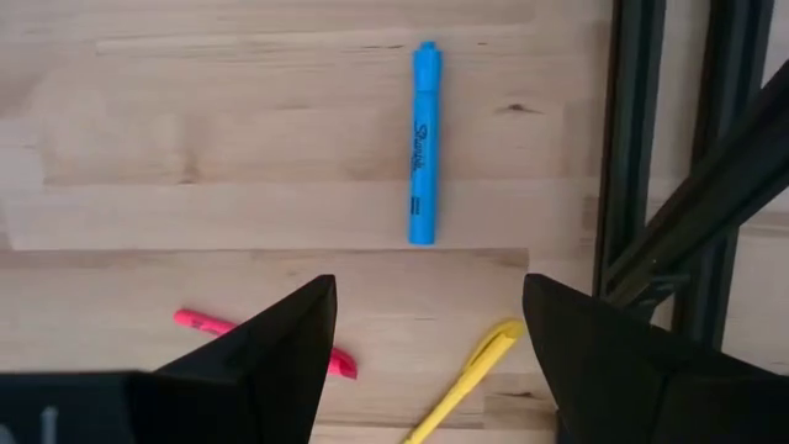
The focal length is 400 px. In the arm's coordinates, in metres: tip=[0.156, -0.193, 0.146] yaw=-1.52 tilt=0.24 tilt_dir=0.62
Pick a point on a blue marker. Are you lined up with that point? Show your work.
Blue marker: at (423, 205)
Where the gripper would land: (446, 219)
Error right in the picture ≈ -0.013 m
Error up in the picture ≈ 0.012 m
Picture right, in the arm's axes = (cos(yaw), sin(yaw)) = (cos(-1.52), sin(-1.52)) = (0.051, -0.999)
Picture up, in the arm's axes = (-sin(yaw), cos(yaw)) = (0.999, 0.051)
Move = error right × picture right + error up × picture up = -0.013 × (0.051, -0.999) + 0.012 × (0.999, 0.051) = (0.011, 0.014) m
Target = tip + move = (0.156, -0.193) + (0.011, 0.014) = (0.167, -0.179) m
Length of the move = √(0.011² + 0.014²) = 0.018 m
Lined up (within 0.02 m)? 0.018 < 0.02, so yes
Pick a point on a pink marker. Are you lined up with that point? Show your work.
Pink marker: at (188, 318)
Where the gripper would land: (446, 219)
Error right in the picture ≈ -0.188 m
Error up in the picture ≈ -0.075 m
Picture right, in the arm's axes = (cos(yaw), sin(yaw)) = (cos(-1.52), sin(-1.52)) = (0.051, -0.999)
Picture up, in the arm's axes = (-sin(yaw), cos(yaw)) = (0.999, 0.051)
Move = error right × picture right + error up × picture up = -0.188 × (0.051, -0.999) + (-0.075) × (0.999, 0.051) = (-0.085, 0.184) m
Target = tip + move = (0.156, -0.193) + (-0.085, 0.184) = (0.071, -0.009) m
Length of the move = √((-0.085)² + 0.184²) = 0.203 m
Lined up (within 0.02 m)? 0.203 ≥ 0.02, so no
